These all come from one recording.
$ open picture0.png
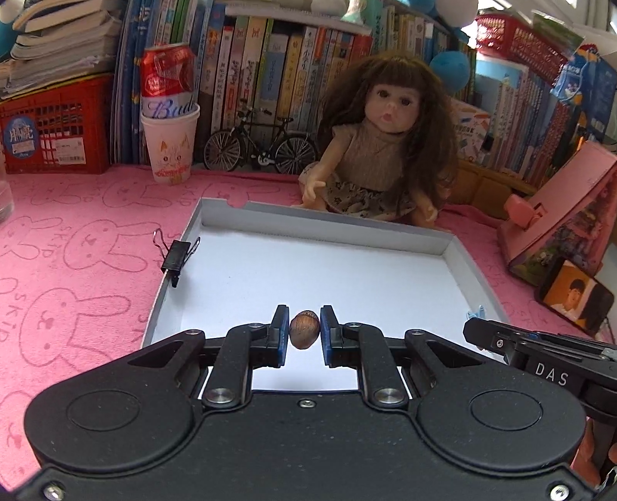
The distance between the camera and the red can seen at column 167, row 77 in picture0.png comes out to 25 cm.
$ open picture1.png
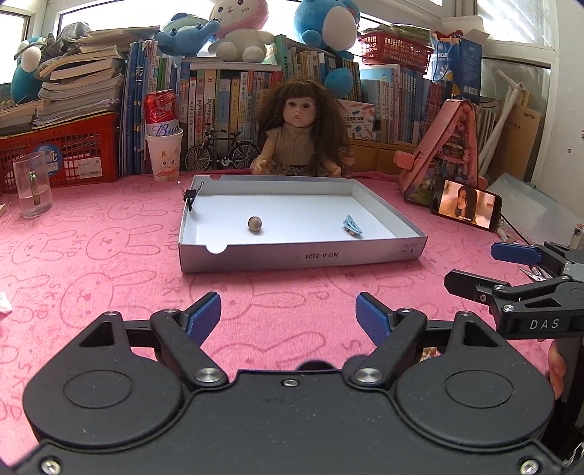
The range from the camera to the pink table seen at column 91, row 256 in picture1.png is 26 cm.
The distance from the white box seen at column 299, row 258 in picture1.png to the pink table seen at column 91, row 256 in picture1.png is 24 cm.
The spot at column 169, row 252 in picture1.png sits 29 cm from the camera.
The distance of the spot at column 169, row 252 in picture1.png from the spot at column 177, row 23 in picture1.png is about 56 cm.
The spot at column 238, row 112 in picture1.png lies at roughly 57 cm from the camera.
